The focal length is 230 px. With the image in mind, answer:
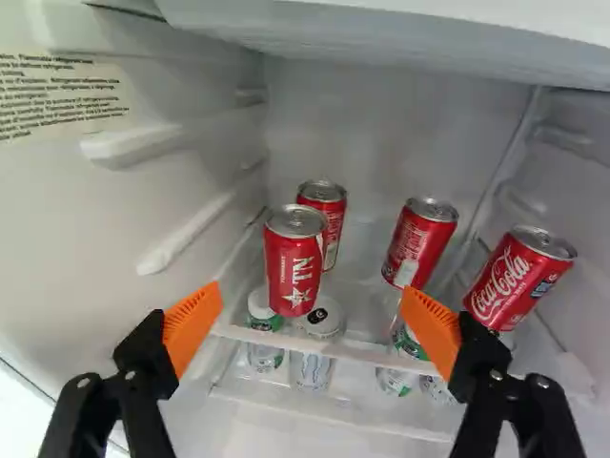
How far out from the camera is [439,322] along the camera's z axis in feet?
0.45

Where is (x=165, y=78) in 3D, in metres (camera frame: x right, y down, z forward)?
(-0.106, -0.114, 0.156)

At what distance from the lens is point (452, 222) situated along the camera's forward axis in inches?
8.90

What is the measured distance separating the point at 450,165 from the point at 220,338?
0.42 metres

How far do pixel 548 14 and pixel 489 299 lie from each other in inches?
9.08

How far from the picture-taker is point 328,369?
0.29 metres

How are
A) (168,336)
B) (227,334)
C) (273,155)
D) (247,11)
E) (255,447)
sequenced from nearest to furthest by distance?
(247,11), (168,336), (227,334), (255,447), (273,155)

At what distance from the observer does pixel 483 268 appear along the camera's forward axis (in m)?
0.24

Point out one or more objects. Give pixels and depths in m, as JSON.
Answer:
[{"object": "fridge", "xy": [382, 109], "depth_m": 0.328}]

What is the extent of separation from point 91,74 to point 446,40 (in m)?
0.17

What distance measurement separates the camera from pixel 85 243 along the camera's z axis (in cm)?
12.6

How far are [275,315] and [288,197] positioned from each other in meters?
0.22

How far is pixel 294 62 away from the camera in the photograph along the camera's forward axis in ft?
1.03

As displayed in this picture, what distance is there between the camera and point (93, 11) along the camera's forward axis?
10.2cm

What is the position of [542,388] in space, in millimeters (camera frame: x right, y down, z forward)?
(99, 64, 95)

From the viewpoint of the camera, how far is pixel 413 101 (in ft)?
1.04

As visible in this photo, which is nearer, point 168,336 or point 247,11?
point 247,11

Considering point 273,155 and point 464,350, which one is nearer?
point 464,350
